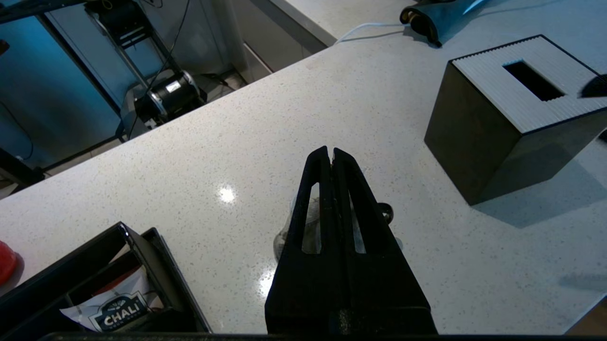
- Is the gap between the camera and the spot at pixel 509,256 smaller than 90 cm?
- Yes.
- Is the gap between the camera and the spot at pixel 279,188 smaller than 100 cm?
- Yes.
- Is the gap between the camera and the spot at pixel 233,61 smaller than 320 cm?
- Yes.
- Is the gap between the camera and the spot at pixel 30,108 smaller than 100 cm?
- No.
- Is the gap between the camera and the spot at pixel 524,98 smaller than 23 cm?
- No.
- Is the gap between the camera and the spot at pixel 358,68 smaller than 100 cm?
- Yes.
